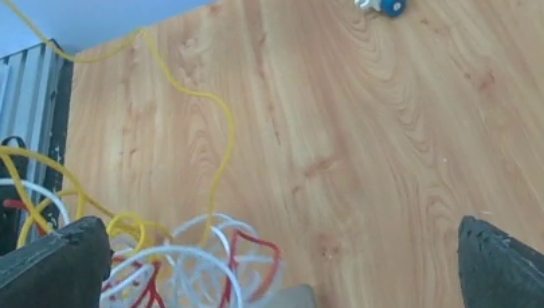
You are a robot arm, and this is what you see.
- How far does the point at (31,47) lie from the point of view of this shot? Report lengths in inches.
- 33.1 inches
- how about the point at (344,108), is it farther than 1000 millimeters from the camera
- No
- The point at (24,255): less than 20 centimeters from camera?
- Yes
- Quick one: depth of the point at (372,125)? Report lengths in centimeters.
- 56.4 centimeters
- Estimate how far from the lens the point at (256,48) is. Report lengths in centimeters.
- 68.6 centimeters
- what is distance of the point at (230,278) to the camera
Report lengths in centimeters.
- 49.8 centimeters
